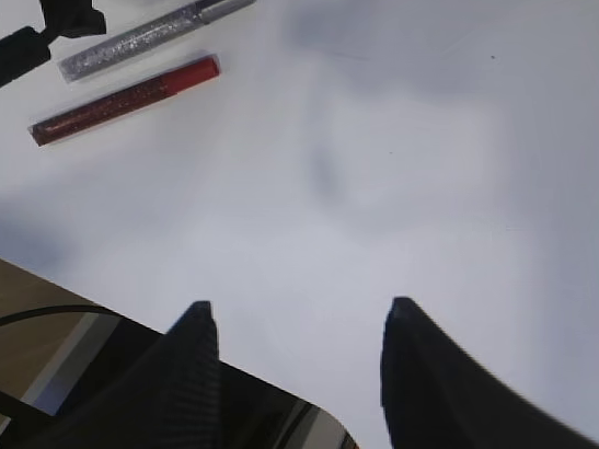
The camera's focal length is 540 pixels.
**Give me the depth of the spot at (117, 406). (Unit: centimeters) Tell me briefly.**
Seen from the camera, the spot at (117, 406) lies at a depth of 7.8 cm.

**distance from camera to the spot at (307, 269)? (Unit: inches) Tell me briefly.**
From where the picture was taken, the spot at (307, 269) is about 13.3 in away.

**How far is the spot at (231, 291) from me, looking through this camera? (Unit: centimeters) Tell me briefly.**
Looking through the camera, the spot at (231, 291) is about 35.0 cm away.

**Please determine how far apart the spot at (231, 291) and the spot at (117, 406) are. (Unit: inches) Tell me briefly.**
The real-world distance between the spot at (231, 291) and the spot at (117, 406) is approximately 10.7 in.

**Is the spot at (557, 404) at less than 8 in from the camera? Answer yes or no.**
no

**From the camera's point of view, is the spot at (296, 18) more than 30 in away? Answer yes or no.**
no

